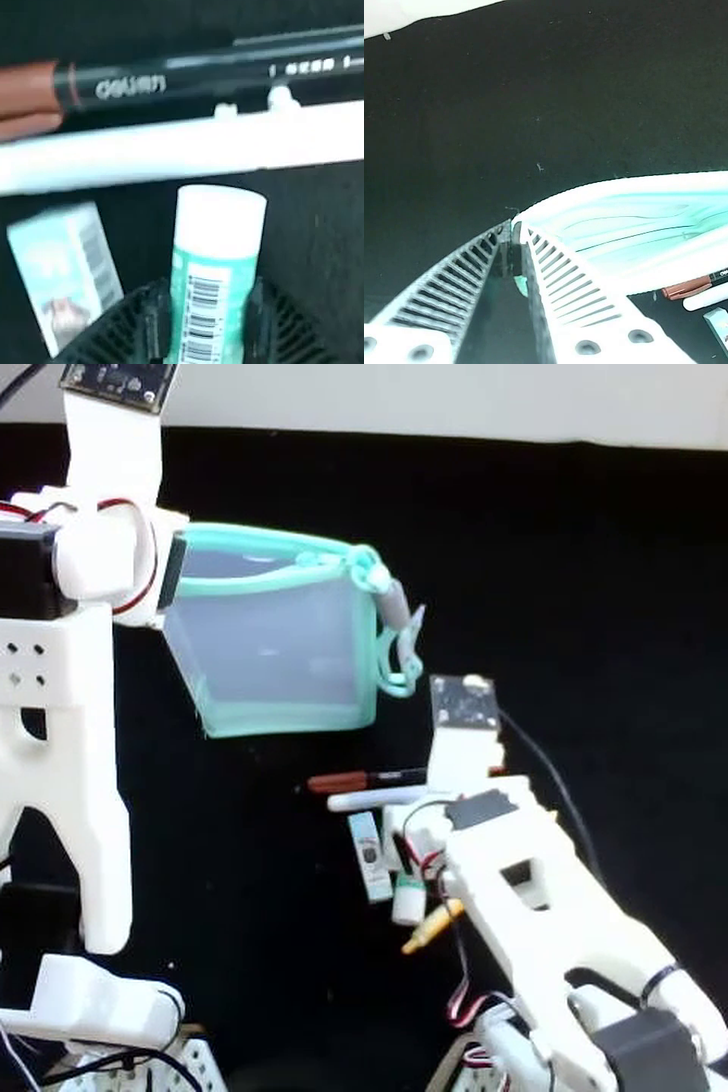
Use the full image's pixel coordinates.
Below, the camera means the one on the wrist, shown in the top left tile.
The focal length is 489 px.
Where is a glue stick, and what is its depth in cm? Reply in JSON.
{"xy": [210, 260], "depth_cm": 12.0}
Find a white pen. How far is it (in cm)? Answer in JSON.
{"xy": [284, 135], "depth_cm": 11.2}
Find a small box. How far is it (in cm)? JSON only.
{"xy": [68, 265], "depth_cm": 12.6}
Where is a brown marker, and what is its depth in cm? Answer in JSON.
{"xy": [199, 74], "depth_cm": 11.3}
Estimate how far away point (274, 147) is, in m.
0.11
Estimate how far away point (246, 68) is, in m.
0.11
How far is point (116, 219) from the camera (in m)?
0.13
